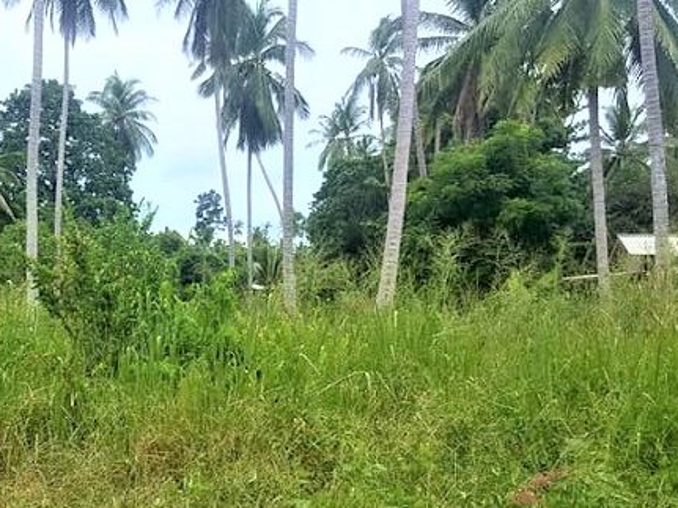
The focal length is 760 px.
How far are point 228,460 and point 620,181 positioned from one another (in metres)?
21.9

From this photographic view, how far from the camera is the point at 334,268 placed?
5.77 meters

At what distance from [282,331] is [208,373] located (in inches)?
32.2

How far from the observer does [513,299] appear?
15.6 feet

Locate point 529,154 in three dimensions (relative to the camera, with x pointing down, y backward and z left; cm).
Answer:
(-199, -1587, -377)

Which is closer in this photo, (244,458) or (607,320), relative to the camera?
(244,458)

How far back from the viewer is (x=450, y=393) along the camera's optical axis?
3.69 m

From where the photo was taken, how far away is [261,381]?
372cm

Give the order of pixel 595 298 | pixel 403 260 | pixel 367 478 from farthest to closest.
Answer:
1. pixel 403 260
2. pixel 595 298
3. pixel 367 478

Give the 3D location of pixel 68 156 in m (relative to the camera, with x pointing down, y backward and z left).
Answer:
(-3.92, -29.48, 10.85)

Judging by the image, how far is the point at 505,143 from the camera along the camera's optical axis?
1539 centimetres

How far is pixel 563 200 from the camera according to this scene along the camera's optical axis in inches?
604

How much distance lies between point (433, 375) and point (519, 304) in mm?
996

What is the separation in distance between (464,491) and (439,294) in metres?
2.27

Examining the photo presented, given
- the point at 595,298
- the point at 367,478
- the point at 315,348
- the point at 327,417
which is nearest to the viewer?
the point at 367,478

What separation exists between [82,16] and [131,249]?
14269 mm

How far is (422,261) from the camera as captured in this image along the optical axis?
26.2ft

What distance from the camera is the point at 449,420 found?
11.2ft

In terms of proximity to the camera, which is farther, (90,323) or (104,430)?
(90,323)

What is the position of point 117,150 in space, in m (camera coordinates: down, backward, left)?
(-4.45, -31.69, 9.49)

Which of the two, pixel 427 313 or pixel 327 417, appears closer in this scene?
pixel 327 417

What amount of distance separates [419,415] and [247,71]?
22243mm

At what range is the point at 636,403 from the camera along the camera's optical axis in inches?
133
